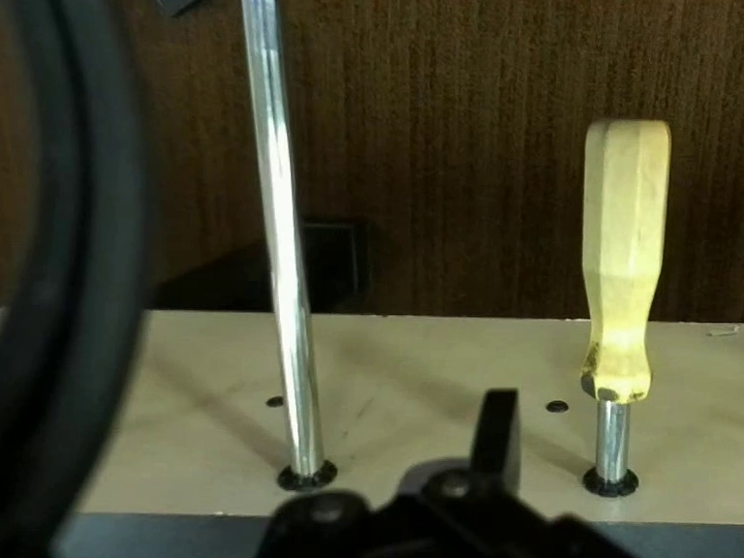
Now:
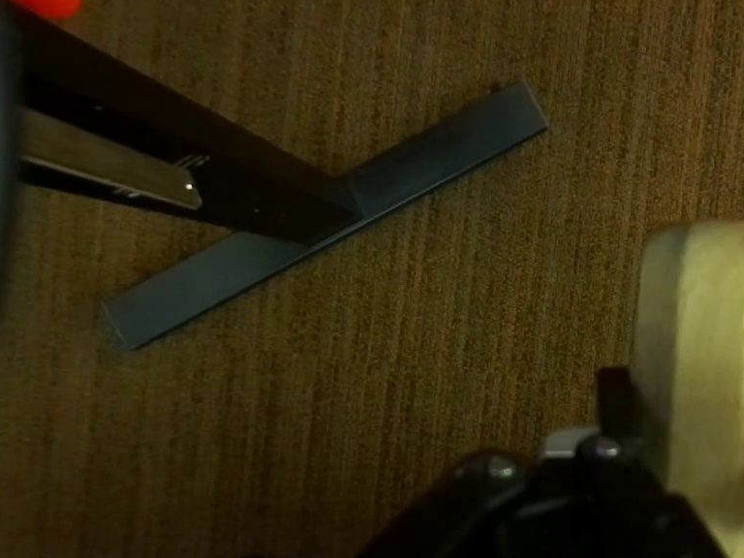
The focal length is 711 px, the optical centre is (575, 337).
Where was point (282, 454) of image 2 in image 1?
[322, 123]
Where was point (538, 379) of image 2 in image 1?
[549, 41]
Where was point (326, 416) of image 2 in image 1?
[357, 84]
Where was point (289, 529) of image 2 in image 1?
[337, 191]
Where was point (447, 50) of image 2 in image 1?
out of view
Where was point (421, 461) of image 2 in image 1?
[447, 125]
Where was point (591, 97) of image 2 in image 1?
out of view
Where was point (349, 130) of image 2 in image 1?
out of view
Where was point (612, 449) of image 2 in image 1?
on the gripper
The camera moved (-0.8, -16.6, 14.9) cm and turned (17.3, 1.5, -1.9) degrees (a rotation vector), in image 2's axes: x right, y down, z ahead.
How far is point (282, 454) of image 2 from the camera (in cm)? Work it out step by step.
Same point in image 1: (322, 123)
Lens distortion: small
Without the rotation = (322, 123) rotated by (-17.3, -1.5, 1.9) degrees = (316, 335)
Shift in y = 335 - 454 = -119 px
Pixels from centre = 335 - 337 = -2 px
Depth = (focal length × move down - pixels from centre × move ahead) / shift = (711 × (-16.6) - (-2) × 14.9) / (-119) = (-11802.6 - (-29.8)) / (-119) = -11772.8 / (-119) = 98.9 cm
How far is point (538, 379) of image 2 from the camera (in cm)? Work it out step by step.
Same point in image 1: (549, 41)
Lens distortion: small
Without the rotation = (549, 41) rotated by (-17.3, -1.5, 1.9) degrees = (539, 270)
Shift in y = 270 - 379 = -109 px
Pixels from centre = 270 - 337 = -67 px
Depth = (focal length × move down - pixels from centre × move ahead) / shift = (711 × (-16.6) - (-67) × 14.9) / (-109) = (-11802.6 - (-998.3)) / (-109) = -10804.3 / (-109) = 99.1 cm
